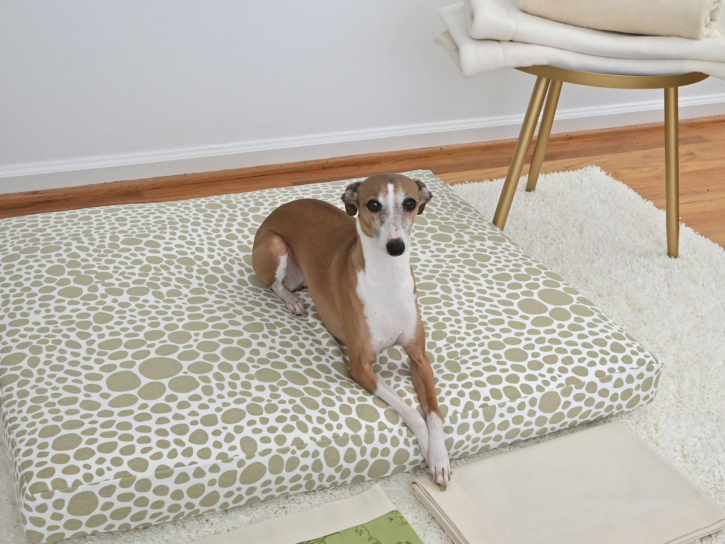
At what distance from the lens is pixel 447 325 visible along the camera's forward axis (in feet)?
5.99

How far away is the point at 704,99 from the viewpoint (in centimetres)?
375

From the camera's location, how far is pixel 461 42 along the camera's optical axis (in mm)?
2192

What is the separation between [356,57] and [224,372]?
1734 mm

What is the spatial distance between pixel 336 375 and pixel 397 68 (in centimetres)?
177

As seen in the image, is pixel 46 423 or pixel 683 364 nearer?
pixel 46 423

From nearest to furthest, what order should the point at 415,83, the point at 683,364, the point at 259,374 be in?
the point at 259,374 → the point at 683,364 → the point at 415,83

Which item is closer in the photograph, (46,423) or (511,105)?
(46,423)

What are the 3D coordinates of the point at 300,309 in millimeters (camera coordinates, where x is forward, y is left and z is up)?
(1885, 155, -95)

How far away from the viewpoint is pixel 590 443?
1672 millimetres

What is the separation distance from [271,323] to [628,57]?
48.0 inches

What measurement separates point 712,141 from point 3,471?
3244 mm

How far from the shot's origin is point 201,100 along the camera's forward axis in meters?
2.82

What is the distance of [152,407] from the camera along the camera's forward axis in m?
1.52

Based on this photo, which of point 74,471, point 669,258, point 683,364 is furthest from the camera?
point 669,258

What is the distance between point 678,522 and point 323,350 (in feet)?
2.69

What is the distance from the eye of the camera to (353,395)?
160cm

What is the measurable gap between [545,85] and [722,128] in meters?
1.76

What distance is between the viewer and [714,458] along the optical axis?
1.66m

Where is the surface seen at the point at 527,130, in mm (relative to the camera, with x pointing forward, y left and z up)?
(2390, -522, 446)

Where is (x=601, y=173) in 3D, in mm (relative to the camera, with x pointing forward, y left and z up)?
(3024, -955, 393)

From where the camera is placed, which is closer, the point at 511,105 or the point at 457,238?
the point at 457,238

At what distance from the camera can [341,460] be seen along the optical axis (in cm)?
151
